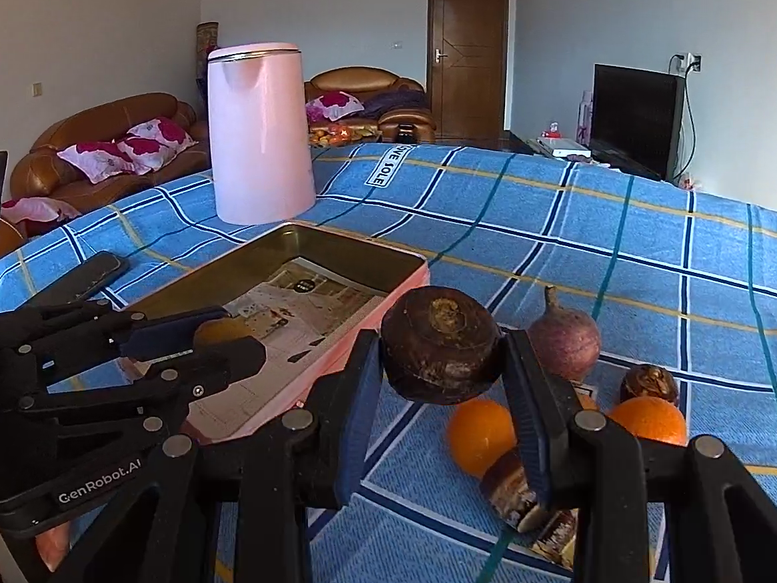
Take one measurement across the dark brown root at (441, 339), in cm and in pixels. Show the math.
Actual size ≈ 3.6 cm
Endpoints: (437, 405), (446, 286)
Size in the image = √((446 − 437)² + (405 − 286)²) = 119 px
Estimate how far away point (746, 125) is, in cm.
114.6
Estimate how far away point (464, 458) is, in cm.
17.3
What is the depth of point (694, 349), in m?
0.26
